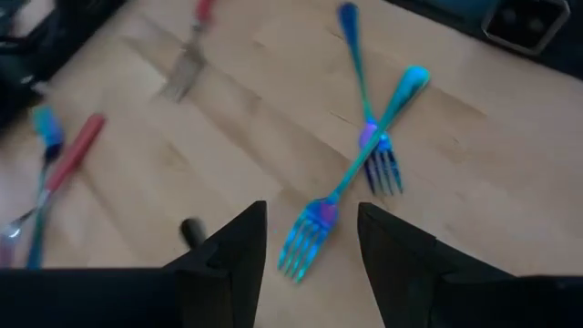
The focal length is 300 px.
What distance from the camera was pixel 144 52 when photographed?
356 mm

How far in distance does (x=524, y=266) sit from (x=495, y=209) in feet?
0.129

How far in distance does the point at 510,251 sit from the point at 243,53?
0.955 ft

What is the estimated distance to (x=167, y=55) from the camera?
0.344 metres

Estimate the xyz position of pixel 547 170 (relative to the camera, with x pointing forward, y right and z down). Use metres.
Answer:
(0.204, 0.178, 0.003)

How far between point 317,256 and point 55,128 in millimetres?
339

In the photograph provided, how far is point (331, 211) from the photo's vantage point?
21.7cm

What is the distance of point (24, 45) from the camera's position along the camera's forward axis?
0.373 metres

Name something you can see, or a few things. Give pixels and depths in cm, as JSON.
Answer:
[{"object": "blue-cyan fork", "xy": [351, 178], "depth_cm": 23.5}]

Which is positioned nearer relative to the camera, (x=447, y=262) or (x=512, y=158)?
(x=447, y=262)

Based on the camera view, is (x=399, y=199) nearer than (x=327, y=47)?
Yes

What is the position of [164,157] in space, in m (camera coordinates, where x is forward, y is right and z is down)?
(0.295, -0.129, -0.010)

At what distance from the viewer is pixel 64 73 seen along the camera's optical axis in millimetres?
383

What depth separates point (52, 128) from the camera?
33.9 centimetres

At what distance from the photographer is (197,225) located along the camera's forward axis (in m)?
0.259

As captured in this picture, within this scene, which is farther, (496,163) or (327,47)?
(327,47)

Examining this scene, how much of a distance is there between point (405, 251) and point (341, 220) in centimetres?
15.8

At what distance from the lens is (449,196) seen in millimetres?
215
